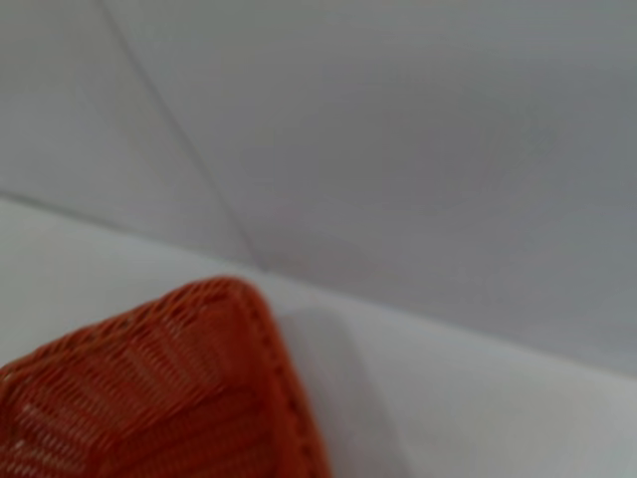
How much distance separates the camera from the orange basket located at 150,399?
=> ~44.5 centimeters
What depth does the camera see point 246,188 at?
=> ~42.6 centimeters
